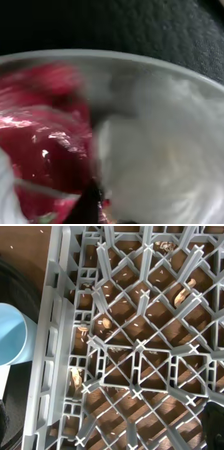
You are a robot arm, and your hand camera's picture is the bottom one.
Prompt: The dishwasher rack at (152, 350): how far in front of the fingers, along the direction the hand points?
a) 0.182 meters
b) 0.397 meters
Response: a) 0.182 meters

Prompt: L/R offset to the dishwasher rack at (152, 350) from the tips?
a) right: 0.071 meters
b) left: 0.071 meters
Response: a) right: 0.071 meters

